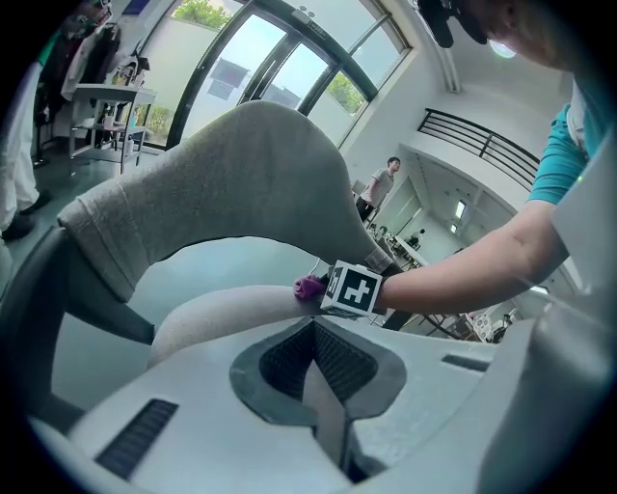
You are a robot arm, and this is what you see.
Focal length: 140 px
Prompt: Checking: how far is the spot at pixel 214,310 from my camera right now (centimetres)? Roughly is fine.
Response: Relative to the camera, the spot at pixel 214,310 sits at a depth of 22 cm.

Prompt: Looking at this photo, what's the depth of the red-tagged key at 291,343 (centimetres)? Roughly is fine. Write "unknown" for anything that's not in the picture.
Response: unknown

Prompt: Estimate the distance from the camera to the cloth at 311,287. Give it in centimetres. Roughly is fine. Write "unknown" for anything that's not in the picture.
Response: The distance between the lens and the cloth at 311,287 is 35 cm.

